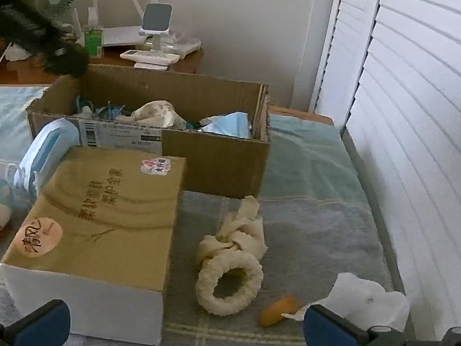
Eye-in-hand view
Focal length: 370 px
In this photo, the way the cream scrunchie must go, left or right, to reach the gold tissue box seen at (103, 227) is left.
Compared with the cream scrunchie, the mask pack sits to the left in the photo.
Carrying the crumpled white tissue to the gold tissue box seen at (103, 227) means a horizontal move to the left in the frame.
For the mask pack versus the gold tissue box seen at (103, 227) in the camera frame, the vertical direction is up.
